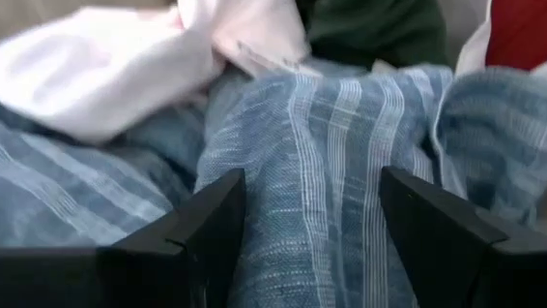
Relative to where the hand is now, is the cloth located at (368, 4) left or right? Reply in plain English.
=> For the cloth located at (368, 4), it's right.
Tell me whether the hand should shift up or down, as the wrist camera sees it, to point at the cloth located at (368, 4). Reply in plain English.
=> It's up.
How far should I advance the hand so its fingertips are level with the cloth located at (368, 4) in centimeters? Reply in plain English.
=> 12.3 cm forward.
